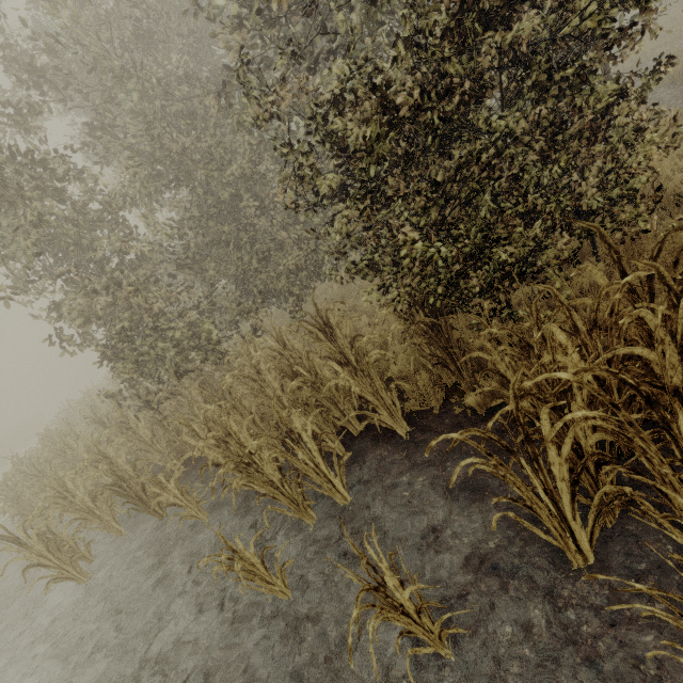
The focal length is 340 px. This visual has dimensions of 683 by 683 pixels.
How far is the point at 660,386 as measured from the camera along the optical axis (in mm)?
2107

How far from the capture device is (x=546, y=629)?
2295mm

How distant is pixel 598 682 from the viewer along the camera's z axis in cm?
200

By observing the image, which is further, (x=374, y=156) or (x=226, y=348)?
(x=226, y=348)

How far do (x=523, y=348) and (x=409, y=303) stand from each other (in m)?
1.40

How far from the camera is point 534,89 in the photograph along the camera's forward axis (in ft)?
11.4

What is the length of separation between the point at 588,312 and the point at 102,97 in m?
9.00

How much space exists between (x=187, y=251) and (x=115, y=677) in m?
7.34

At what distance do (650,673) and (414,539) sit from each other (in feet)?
5.69

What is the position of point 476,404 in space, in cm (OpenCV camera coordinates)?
(157, 74, 397)

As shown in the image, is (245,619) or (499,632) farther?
(245,619)

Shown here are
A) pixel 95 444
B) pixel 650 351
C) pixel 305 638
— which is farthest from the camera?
pixel 95 444

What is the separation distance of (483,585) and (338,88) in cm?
425

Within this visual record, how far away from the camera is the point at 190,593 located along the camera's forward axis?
4461 mm

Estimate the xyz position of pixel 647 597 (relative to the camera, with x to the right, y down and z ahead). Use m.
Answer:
(1.92, 1.61, 2.15)

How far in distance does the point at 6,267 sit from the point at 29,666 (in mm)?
6302

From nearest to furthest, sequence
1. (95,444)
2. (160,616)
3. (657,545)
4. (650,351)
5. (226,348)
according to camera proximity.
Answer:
(650,351)
(657,545)
(160,616)
(95,444)
(226,348)

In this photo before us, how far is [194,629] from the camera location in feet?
13.1

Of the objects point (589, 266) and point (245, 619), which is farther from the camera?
point (245, 619)

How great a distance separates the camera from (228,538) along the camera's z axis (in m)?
4.89

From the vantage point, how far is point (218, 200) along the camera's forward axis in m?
7.77

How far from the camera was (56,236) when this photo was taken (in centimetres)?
648
